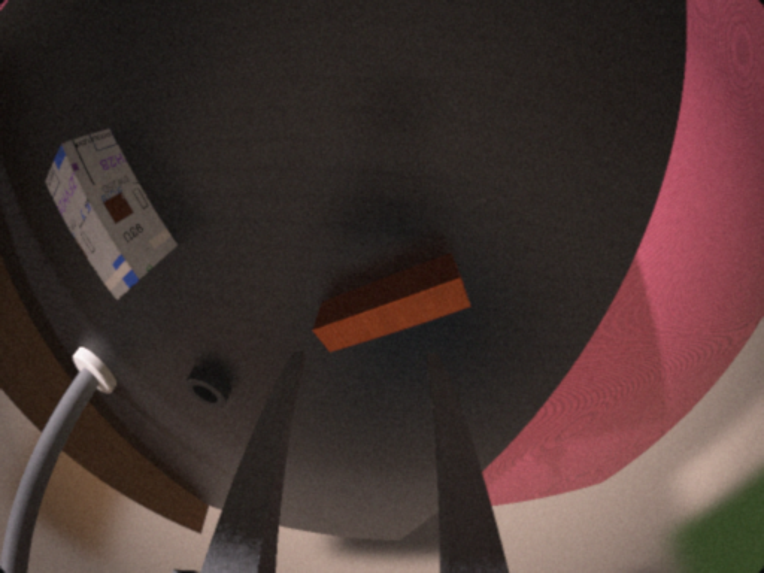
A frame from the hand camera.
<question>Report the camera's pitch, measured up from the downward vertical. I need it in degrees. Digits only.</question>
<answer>34</answer>
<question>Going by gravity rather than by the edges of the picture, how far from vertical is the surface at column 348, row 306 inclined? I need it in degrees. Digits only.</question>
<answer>0</answer>
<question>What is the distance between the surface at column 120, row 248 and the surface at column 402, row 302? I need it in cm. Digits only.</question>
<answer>18.3</answer>
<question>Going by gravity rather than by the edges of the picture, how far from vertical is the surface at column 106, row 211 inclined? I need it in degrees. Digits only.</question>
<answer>0</answer>
